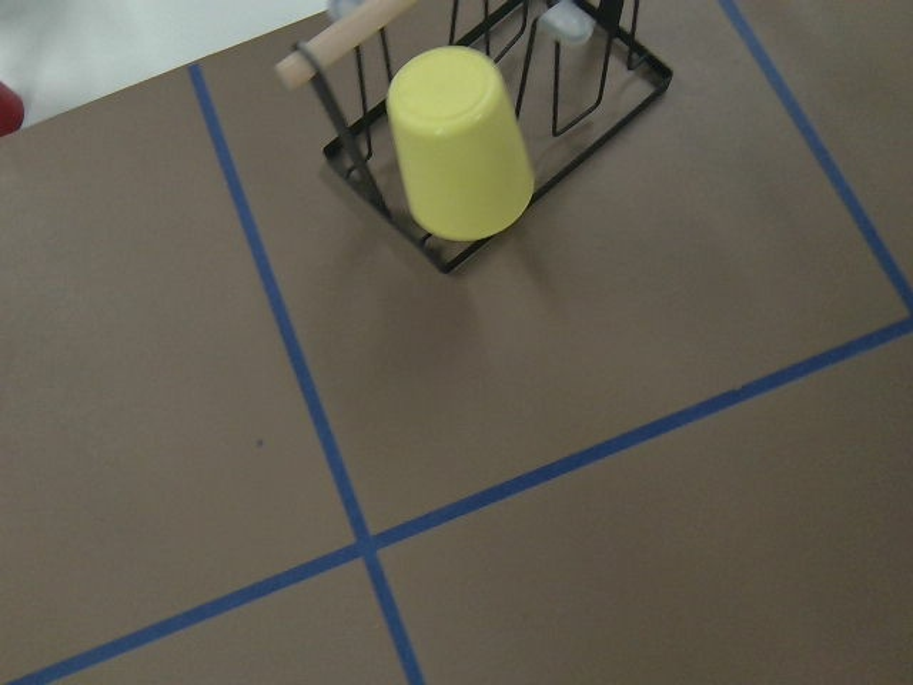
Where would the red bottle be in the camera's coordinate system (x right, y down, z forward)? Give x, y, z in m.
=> (-0.426, -0.231, 0.629)
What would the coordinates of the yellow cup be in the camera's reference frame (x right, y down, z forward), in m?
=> (0.002, -0.096, 0.325)
